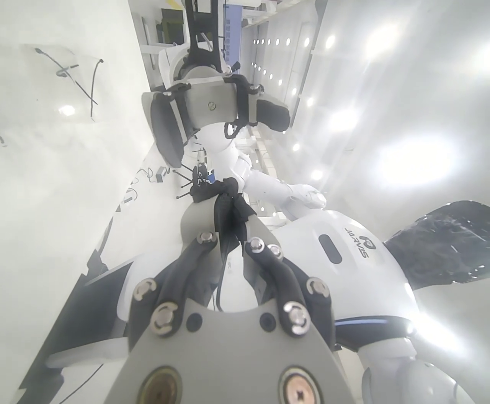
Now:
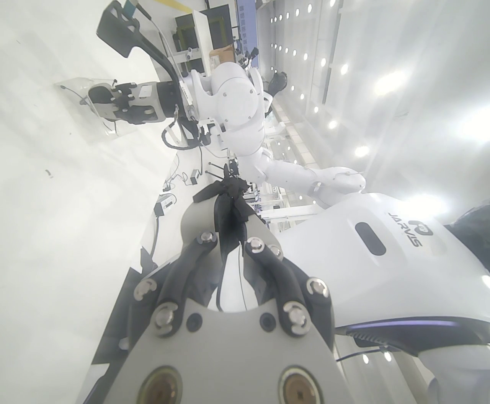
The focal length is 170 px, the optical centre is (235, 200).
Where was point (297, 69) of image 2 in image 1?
[272, 91]
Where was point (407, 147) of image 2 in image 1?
[351, 176]
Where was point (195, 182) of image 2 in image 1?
[161, 180]
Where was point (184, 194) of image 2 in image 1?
[148, 190]
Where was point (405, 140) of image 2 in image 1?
[350, 171]
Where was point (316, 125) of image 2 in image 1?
[283, 144]
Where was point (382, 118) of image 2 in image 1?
[335, 149]
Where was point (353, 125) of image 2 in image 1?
[313, 151]
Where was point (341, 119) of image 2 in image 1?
[303, 143]
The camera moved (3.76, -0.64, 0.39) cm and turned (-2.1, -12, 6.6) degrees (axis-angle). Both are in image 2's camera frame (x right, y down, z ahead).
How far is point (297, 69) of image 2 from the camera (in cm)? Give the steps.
In image 1: (272, 91)
Lens distortion: small
Corrected for the turn = (272, 91) rotated by (2.1, 12, -6.6) degrees = (298, 68)
Disparity in x = 298 - 297 = 1 px, too small to triangulate
Estimated depth ≈ 546.4 cm
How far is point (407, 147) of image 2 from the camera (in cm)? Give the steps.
In image 1: (351, 176)
Lens distortion: small
Corrected for the turn = (351, 176) rotated by (2.1, 12, -6.6) degrees = (409, 146)
Disparity in x = 409 - 407 = 2 px, too small to triangulate
Estimated depth ≈ 334.3 cm
